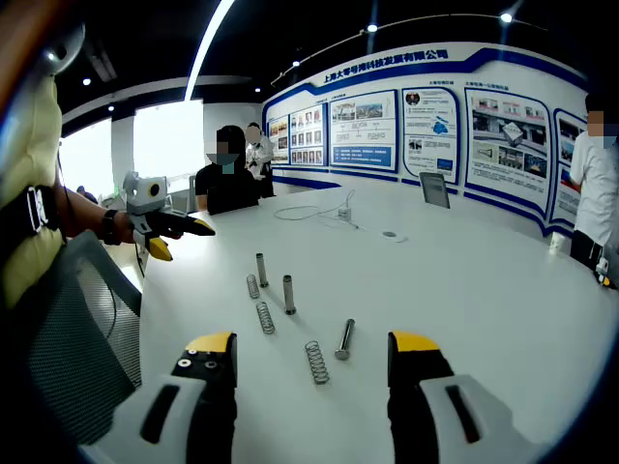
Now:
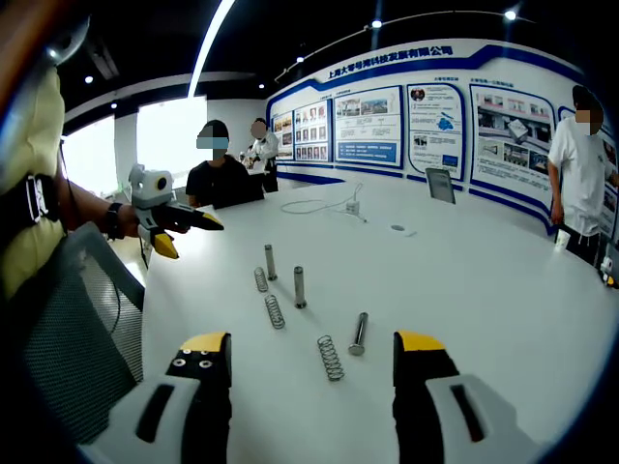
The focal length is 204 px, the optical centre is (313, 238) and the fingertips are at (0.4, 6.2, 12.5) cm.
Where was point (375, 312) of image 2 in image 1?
[361, 319]
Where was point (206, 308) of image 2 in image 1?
[201, 314]
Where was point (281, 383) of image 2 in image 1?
[271, 385]
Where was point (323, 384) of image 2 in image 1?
[310, 387]
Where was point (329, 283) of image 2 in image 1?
[318, 290]
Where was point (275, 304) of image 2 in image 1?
[265, 310]
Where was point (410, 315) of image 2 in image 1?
[396, 321]
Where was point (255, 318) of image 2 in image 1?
[247, 324]
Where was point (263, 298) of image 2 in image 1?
[255, 304]
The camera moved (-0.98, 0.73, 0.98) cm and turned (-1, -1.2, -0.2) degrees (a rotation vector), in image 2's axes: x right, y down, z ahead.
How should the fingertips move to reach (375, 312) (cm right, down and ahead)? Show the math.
Same point in image 1: (361, 319)
Lens distortion: small
With the camera's turn undone = (361, 319) rotated by (1, 1.2, 0.2) degrees = (365, 315)
Parallax in x = 365 − 375 = -10 px
Pixels from centre = 365 − 313 = 52 px
Depth = (focal length × move right − pixels from centre × move ahead) / parallax = (204 × (-0.98) − 52 × 0.98) / (-10) = (-199.92 − 50.96) / (-10) = -250.88 / (-10) = 25.1 cm
Right of the camera ≈ 8.3 cm
Down from the camera ≈ 9.9 cm
Offset = (right, down, depth) − fingertips = (8.3, 9.9, 25.1) − (0.4, 6.2, 12.5) = (7.9, 3.7, 12.6) cm
If I closed now, would that point be between the fingertips? no
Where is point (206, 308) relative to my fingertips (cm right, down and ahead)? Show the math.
Same point in image 1: (201, 314)
Lens distortion: too large to triangulate
Estimated depth ≈ 24.9 cm
Right of the camera ≈ -15.1 cm
Down from the camera ≈ 9.9 cm
Offset = (right, down, depth) − fingertips = (-15.1, 9.9, 24.9) − (0.4, 6.2, 12.5) = (-15.5, 3.7, 12.4) cm
If I closed now, would that point be between the fingertips? no
